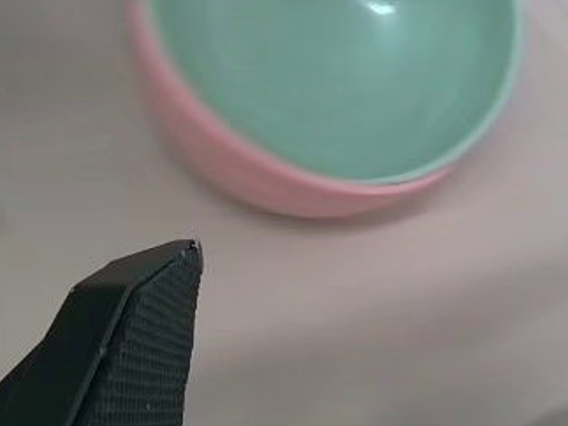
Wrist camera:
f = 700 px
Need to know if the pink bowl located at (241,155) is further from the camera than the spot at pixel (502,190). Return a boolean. False
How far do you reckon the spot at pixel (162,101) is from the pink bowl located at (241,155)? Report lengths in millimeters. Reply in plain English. I get 33 millimetres.
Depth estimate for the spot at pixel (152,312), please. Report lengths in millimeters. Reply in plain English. Looks like 82 millimetres.
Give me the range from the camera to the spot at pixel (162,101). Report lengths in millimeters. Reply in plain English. It's roughly 226 millimetres from the lens.
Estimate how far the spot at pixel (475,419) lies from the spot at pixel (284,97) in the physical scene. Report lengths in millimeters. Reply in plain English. About 141 millimetres.
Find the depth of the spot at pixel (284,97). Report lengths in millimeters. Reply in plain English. Close to 278 millimetres.
